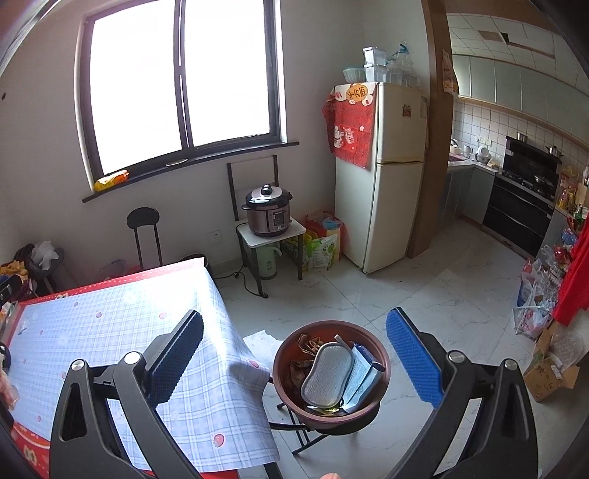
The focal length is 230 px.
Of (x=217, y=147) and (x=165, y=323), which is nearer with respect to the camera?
(x=165, y=323)

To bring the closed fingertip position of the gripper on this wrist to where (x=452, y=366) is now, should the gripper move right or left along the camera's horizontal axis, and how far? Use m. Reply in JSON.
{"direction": "right", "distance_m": 0.058}

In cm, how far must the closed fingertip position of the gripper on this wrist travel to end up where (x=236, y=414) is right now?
31.3

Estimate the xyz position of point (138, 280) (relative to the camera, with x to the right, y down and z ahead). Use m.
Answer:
(-0.535, 0.121, 0.649)

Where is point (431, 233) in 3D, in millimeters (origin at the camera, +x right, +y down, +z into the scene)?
(1284, -106, 1830)

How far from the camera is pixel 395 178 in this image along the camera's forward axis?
1.32 metres

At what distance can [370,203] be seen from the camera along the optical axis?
1415 millimetres

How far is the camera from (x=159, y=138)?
122.3 cm

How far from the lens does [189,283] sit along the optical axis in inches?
24.87

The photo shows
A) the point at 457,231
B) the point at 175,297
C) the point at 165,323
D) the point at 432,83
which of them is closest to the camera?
the point at 165,323

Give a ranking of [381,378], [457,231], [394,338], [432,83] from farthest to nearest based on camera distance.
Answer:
[457,231] > [432,83] > [381,378] > [394,338]

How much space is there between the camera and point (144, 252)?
1380mm

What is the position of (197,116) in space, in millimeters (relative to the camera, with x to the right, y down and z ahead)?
(-658, -886, 1278)

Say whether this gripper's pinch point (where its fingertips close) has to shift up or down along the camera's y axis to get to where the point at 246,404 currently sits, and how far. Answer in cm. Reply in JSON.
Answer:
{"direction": "down", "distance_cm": 24.9}

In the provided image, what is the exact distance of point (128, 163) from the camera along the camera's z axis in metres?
1.18

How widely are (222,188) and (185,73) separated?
2.941 feet

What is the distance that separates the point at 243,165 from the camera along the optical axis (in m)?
1.47

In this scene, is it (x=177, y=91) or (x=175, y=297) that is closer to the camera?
(x=175, y=297)

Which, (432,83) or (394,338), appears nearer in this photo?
(394,338)

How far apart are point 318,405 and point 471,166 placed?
2925mm

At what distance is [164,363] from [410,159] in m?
1.61

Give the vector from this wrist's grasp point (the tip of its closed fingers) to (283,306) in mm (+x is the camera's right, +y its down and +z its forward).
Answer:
(-68, 375, 1363)

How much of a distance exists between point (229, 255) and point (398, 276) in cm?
137.2

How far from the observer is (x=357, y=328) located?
1.687ft

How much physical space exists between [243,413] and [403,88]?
5.236 feet

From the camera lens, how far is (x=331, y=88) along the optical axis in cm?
143.7

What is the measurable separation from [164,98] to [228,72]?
1.575ft
